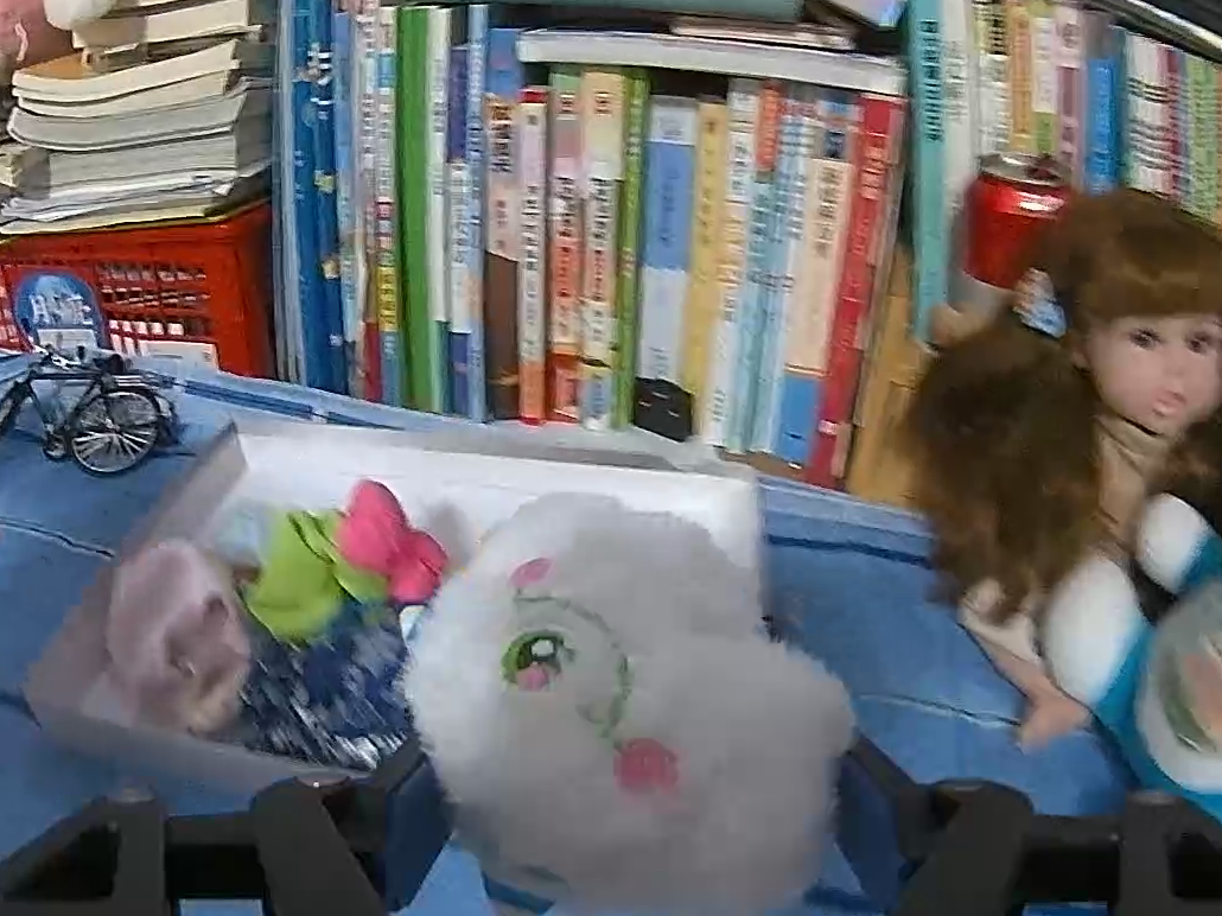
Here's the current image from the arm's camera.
the white furry toy at (622, 742) grip opening: 63 mm
the box at (457, 479) depth from viewpoint: 469 mm
distance camera to the doll at (1122, 382): 342 mm
